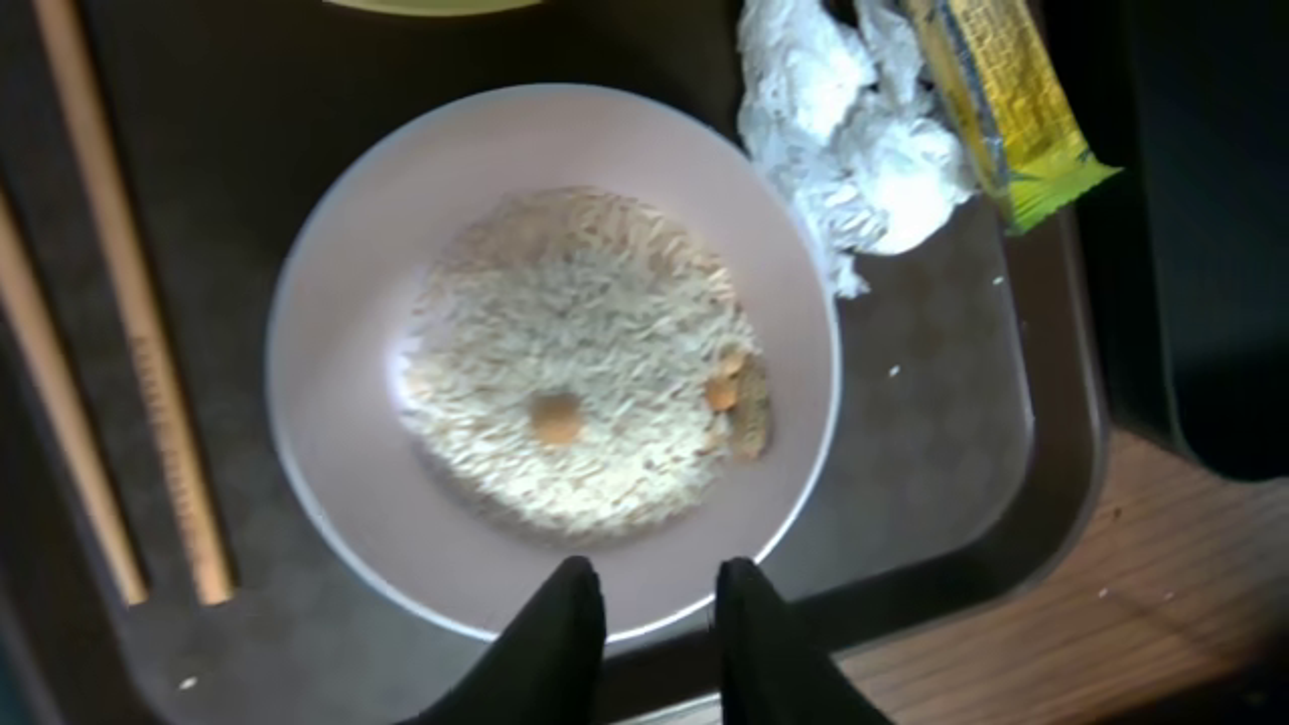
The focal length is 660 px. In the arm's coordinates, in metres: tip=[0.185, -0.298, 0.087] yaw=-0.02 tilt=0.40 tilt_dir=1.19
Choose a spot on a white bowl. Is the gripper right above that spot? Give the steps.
White bowl: pixel (331, 303)
Going straight down, the gripper lands at: (603, 470)
Gap right in the image ≈ -0.059 m
Gap up in the image ≈ 0.042 m
Image right, in the arm's axes = (cos(yaw), sin(yaw)) = (cos(-0.02), sin(-0.02)) = (1.000, -0.020)
Image up, in the arm's axes = (-sin(yaw), cos(yaw)) = (0.020, 1.000)
Move = gap right · image right + gap up · image up = -0.059 · (1.000, -0.020) + 0.042 · (0.020, 1.000) = (-0.058, 0.043) m
Target = tip + move = (0.185, -0.298) + (-0.058, 0.043) = (0.127, -0.255) m
Length of the move = √((-0.058)² + 0.043²) = 0.072 m
Lined up (within 0.02 m)? 0.072 ≥ 0.02, so no
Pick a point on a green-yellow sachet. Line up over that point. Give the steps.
Green-yellow sachet: pixel (999, 101)
Going straight down, the gripper lands at: (603, 470)
Gap right in the image ≈ 0.088 m
Gap up in the image ≈ 0.090 m
Image right, in the arm's axes = (cos(yaw), sin(yaw)) = (cos(-0.02), sin(-0.02)) = (1.000, -0.020)
Image up, in the arm's axes = (-sin(yaw), cos(yaw)) = (0.020, 1.000)
Move = gap right · image right + gap up · image up = 0.088 · (1.000, -0.020) + 0.090 · (0.020, 1.000) = (0.090, 0.088) m
Target = tip + move = (0.185, -0.298) + (0.090, 0.088) = (0.275, -0.210) m
Length of the move = √(0.090² + 0.088²) = 0.126 m
Already lined up (within 0.02 m)? 0.126 ≥ 0.02, so no
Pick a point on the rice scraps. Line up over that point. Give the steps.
Rice scraps: pixel (575, 363)
Going straight down, the gripper lands at: (603, 470)
Gap right in the image ≈ -0.007 m
Gap up in the image ≈ 0.027 m
Image right, in the arm's axes = (cos(yaw), sin(yaw)) = (cos(-0.02), sin(-0.02)) = (1.000, -0.020)
Image up, in the arm's axes = (-sin(yaw), cos(yaw)) = (0.020, 1.000)
Move = gap right · image right + gap up · image up = -0.007 · (1.000, -0.020) + 0.027 · (0.020, 1.000) = (-0.006, 0.027) m
Target = tip + move = (0.185, -0.298) + (-0.006, 0.027) = (0.179, -0.271) m
Length of the move = √((-0.006)² + 0.027²) = 0.028 m
Already lined up (within 0.02 m)? 0.028 ≥ 0.02, so no
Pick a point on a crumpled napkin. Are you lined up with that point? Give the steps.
Crumpled napkin: pixel (846, 121)
Going straight down, the gripper lands at: (603, 470)
Gap right in the image ≈ 0.061 m
Gap up in the image ≈ 0.089 m
Image right, in the arm's axes = (cos(yaw), sin(yaw)) = (cos(-0.02), sin(-0.02)) = (1.000, -0.020)
Image up, in the arm's axes = (-sin(yaw), cos(yaw)) = (0.020, 1.000)
Move = gap right · image right + gap up · image up = 0.061 · (1.000, -0.020) + 0.089 · (0.020, 1.000) = (0.063, 0.088) m
Target = tip + move = (0.185, -0.298) + (0.063, 0.088) = (0.248, -0.210) m
Length of the move = √(0.063² + 0.088²) = 0.108 m
Lined up (within 0.02 m)? 0.108 ≥ 0.02, so no
